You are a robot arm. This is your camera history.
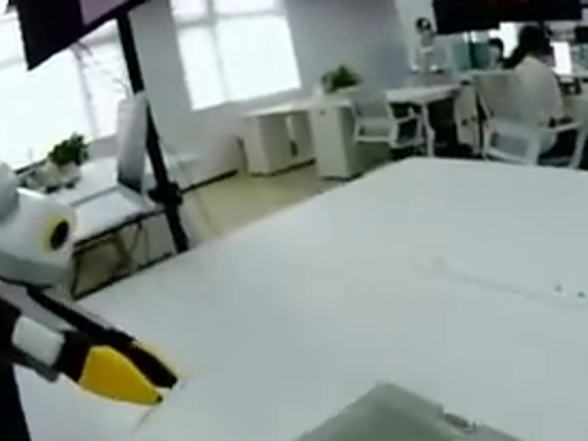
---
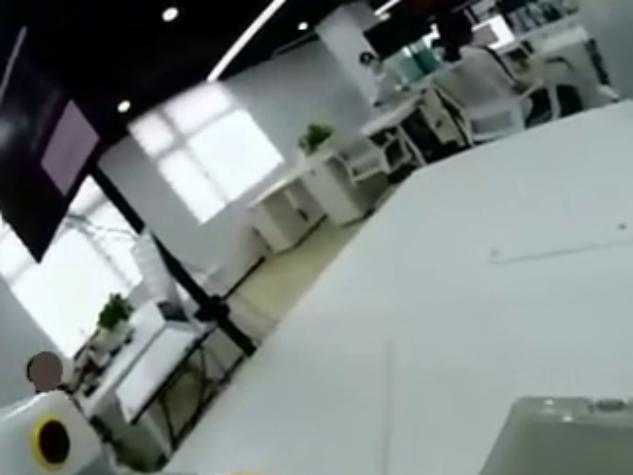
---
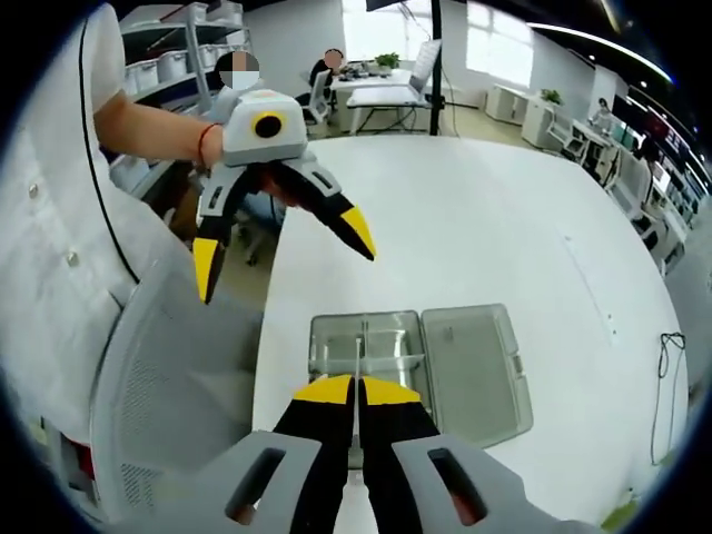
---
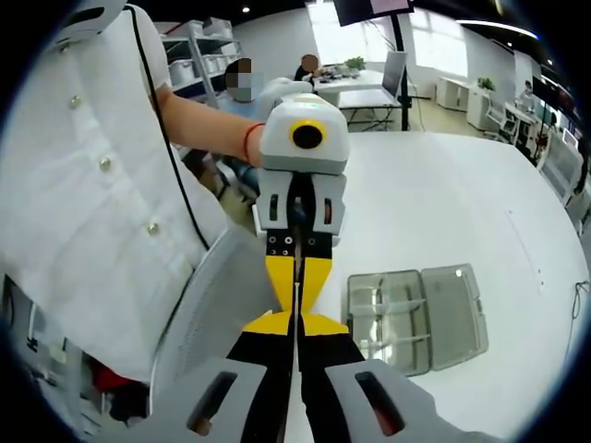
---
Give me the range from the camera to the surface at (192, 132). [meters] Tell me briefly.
Looks like 0.25 m.
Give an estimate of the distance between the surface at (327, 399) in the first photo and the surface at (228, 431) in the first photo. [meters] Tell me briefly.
~0.10 m
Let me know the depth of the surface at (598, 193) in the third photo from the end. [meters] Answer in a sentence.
The camera is 0.51 m from the surface at (598, 193) in the third photo from the end.
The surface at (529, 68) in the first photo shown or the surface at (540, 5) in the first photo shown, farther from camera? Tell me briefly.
The surface at (540, 5) in the first photo shown.
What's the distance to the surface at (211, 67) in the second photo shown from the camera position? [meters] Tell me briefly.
It's 5.26 m away.
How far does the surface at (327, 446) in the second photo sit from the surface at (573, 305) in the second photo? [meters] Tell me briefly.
I get 0.32 m.
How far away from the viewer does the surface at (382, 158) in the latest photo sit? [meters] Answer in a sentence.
The camera is 0.54 m from the surface at (382, 158) in the latest photo.
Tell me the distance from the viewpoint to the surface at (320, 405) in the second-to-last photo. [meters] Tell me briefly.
Close to 0.08 m.
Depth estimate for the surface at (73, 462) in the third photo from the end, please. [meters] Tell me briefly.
Approximately 0.17 m.
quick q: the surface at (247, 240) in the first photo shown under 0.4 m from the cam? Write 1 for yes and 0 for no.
0
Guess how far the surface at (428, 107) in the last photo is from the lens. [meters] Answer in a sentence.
The surface at (428, 107) in the last photo sits about 2.81 m away.
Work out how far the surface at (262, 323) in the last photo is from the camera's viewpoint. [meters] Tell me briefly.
Looks like 0.09 m.
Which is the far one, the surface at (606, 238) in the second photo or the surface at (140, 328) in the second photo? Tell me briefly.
Probably the surface at (140, 328) in the second photo.
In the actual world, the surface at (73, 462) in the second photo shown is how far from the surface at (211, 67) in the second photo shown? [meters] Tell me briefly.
Somewhere around 5.82 m.
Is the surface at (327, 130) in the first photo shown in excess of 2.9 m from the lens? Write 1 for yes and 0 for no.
1
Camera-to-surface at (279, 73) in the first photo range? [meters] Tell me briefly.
About 5.53 m from the camera.
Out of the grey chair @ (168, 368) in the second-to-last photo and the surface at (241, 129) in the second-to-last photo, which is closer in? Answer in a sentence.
The surface at (241, 129) in the second-to-last photo is nearer the lens.
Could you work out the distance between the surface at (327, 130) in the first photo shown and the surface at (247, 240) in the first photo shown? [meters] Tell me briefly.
About 3.25 m, straight-line.
